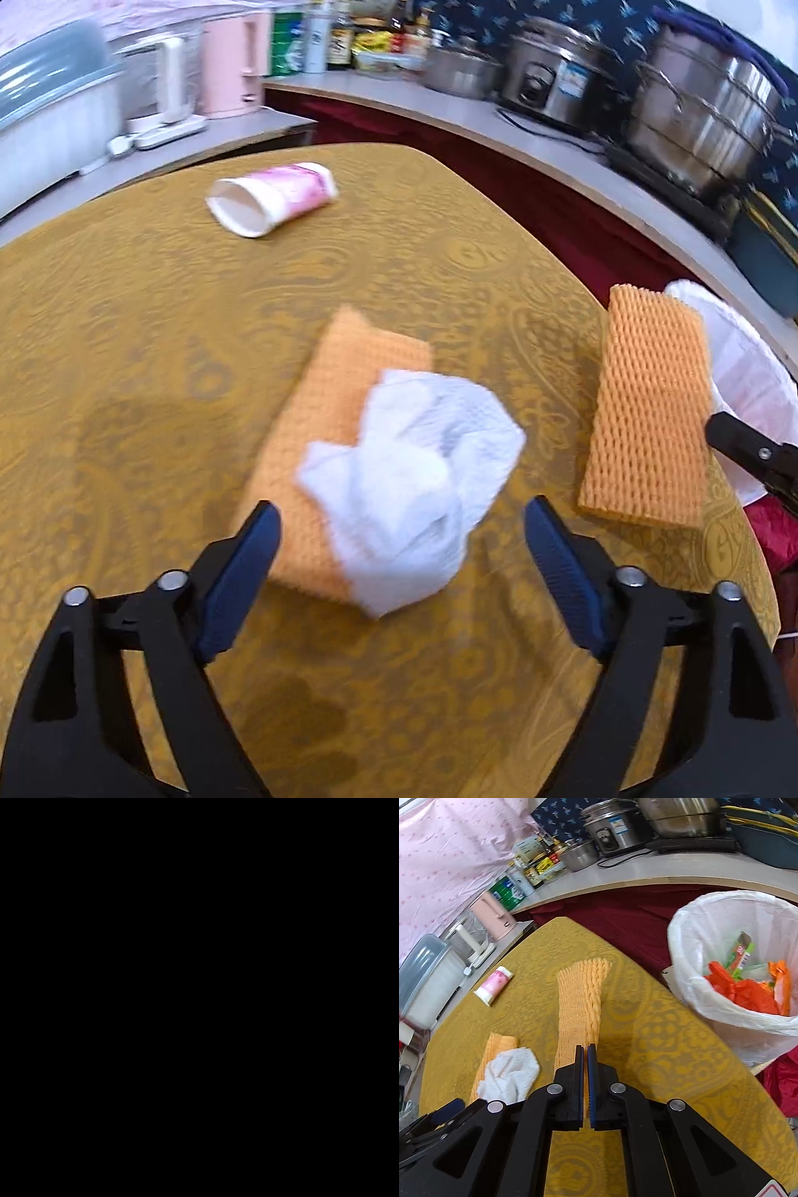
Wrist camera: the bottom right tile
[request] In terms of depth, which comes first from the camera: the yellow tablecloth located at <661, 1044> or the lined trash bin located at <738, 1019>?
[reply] Between the yellow tablecloth located at <661, 1044> and the lined trash bin located at <738, 1019>, the one that comes first in depth is the lined trash bin.
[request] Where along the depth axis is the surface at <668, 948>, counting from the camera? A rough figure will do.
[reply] The surface at <668, 948> lies at roughly 640 mm from the camera.
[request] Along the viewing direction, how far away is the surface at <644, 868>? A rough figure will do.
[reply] The image puts the surface at <644, 868> at a depth of 395 mm.
